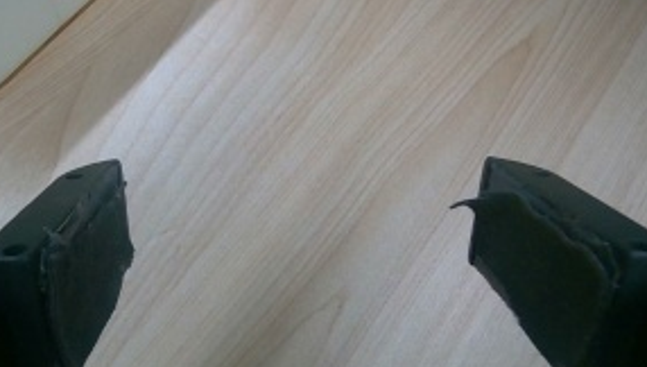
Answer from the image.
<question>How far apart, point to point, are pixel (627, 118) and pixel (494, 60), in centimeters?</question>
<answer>6.0 centimeters</answer>
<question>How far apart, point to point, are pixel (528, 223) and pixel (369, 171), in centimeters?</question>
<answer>10.6 centimeters</answer>
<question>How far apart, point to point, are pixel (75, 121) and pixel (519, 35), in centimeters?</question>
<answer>19.2 centimeters</answer>
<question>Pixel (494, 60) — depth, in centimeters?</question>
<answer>22.3 centimeters</answer>
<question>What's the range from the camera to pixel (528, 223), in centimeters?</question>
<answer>9.1 centimeters</answer>
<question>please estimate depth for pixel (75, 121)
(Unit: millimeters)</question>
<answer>182 millimeters</answer>
